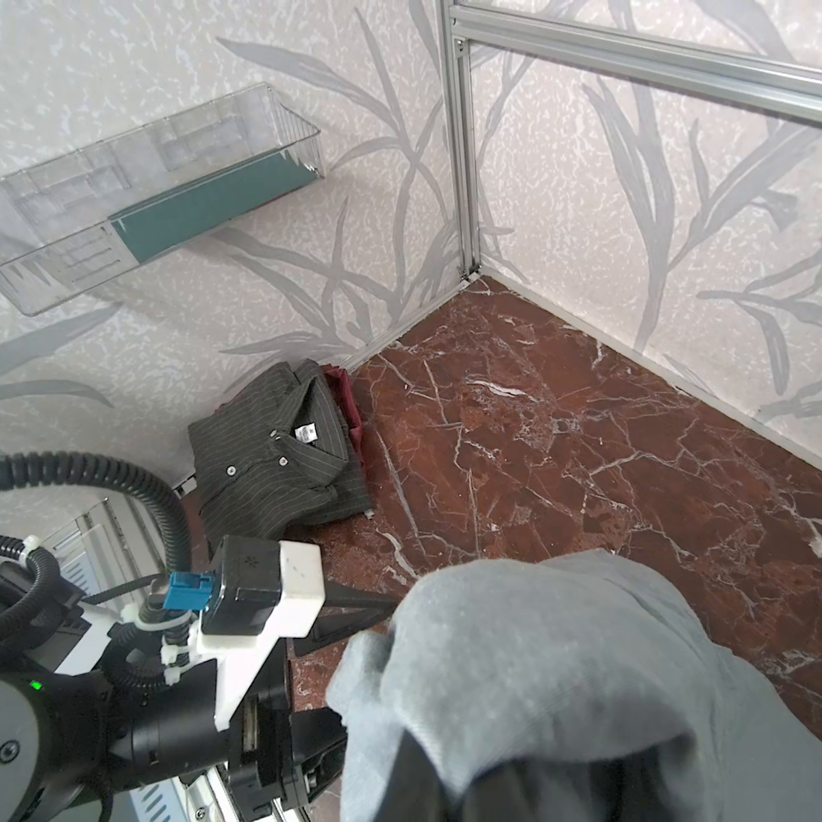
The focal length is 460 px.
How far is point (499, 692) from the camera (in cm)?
7.5
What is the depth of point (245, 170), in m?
0.55
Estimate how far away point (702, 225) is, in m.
0.60
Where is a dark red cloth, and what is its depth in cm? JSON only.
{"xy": [337, 378], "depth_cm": 76.1}
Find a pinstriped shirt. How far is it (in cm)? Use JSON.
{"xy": [273, 481], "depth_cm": 61.9}
